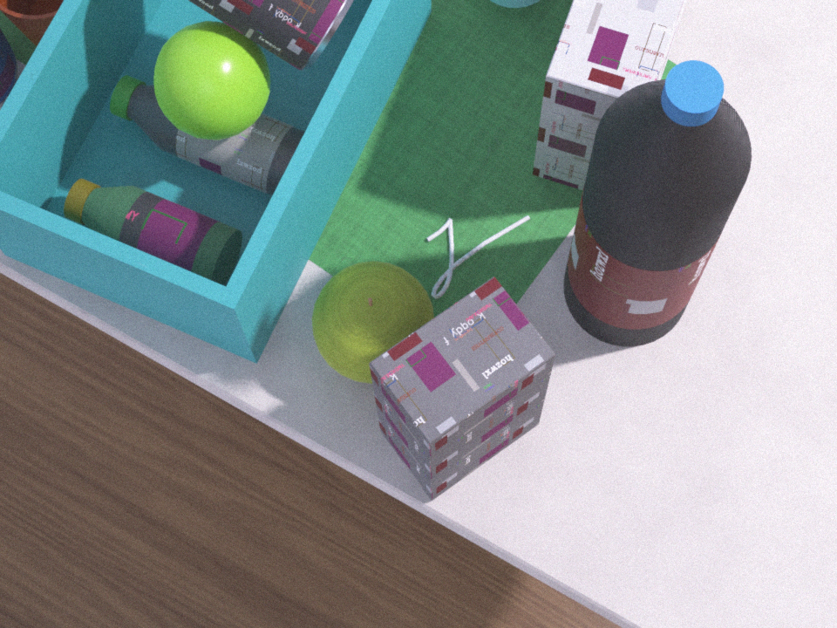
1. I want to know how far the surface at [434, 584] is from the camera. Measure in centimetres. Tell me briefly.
Around 185.2 centimeters.
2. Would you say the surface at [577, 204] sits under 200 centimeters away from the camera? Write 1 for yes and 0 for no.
1
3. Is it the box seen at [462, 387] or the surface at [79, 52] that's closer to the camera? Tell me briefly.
The box seen at [462, 387] is closer to the camera.
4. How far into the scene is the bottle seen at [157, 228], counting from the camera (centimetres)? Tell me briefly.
Estimated at 103.8 centimeters.
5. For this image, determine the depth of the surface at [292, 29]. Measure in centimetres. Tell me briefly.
97.6 centimeters.
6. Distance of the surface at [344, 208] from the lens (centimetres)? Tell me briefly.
109.5 centimeters.
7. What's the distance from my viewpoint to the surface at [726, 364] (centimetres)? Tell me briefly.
105.4 centimeters or so.
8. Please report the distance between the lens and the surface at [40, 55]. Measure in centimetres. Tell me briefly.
100.3 centimeters.
